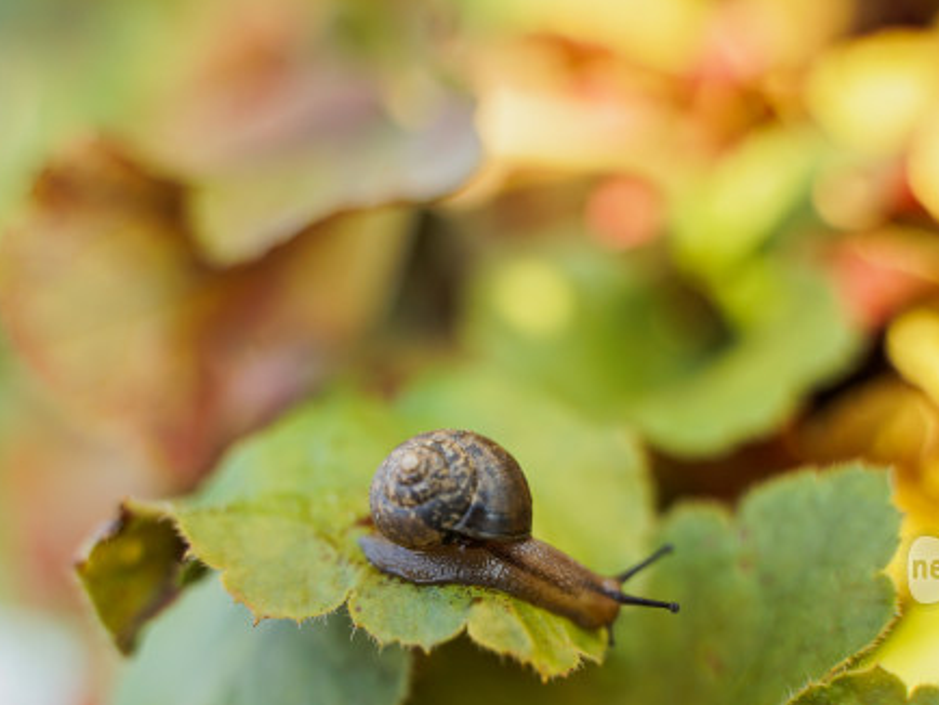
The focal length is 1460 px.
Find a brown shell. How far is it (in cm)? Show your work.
Location: (451, 491)
Opposite edges: (373, 489), (531, 494)
Span in the image = √((531 − 373)² + (494 − 489)²) = 158 px
True span ≈ 1.7 cm
Distance from the camera = focal length × true span / span in the image = 1460 × 1.7 / 158 = 15.7 cm
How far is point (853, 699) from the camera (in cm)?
14.3
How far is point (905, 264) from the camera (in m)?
0.204
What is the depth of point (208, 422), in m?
0.211
